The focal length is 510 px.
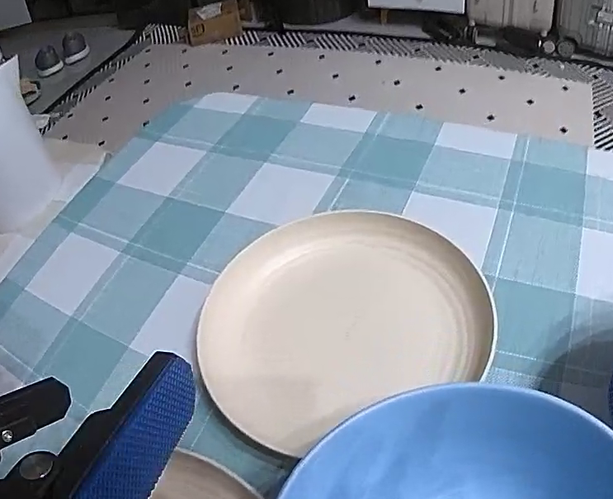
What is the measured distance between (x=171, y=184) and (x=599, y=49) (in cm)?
166.3

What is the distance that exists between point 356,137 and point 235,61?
1464 mm

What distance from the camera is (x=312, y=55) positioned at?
5.846 ft

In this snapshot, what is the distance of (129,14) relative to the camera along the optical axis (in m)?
2.291

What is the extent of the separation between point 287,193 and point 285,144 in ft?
0.276

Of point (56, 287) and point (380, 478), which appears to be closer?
point (380, 478)

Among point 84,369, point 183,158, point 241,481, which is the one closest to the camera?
point 241,481

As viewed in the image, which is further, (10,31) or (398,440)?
(10,31)

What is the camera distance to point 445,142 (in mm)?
525

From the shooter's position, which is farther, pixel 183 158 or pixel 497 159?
pixel 183 158

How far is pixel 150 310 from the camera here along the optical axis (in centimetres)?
43.4

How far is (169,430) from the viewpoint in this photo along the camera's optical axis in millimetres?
105

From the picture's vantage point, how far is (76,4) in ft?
8.139

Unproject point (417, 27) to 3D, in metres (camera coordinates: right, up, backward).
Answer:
(0.422, 0.884, -1.844)

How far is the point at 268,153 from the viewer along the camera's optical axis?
1.829 feet

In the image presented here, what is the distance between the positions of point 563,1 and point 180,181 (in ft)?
5.208

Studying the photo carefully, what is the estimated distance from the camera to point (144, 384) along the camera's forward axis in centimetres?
10.1

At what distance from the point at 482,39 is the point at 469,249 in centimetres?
157.7

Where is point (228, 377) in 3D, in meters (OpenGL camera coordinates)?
(-0.057, -0.091, -0.352)

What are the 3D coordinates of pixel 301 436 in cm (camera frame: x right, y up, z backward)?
(-0.7, -12.3, -31.9)

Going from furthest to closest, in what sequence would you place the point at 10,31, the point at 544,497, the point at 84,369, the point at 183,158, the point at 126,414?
the point at 10,31 → the point at 183,158 → the point at 84,369 → the point at 544,497 → the point at 126,414

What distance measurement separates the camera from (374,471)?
247 millimetres

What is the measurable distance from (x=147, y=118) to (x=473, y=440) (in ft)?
5.450
